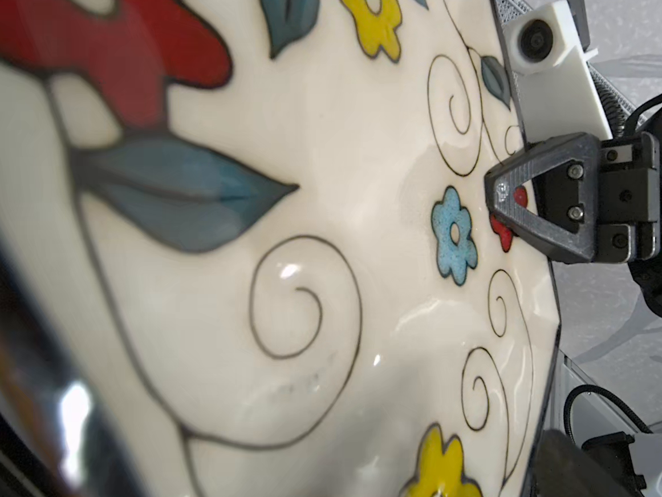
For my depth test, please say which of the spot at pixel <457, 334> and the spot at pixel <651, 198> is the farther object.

spot at pixel <651, 198>

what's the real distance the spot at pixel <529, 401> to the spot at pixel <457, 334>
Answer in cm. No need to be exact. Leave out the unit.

7

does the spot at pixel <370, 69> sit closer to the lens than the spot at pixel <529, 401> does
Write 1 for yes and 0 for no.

1

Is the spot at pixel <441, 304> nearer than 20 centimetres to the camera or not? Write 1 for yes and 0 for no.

1

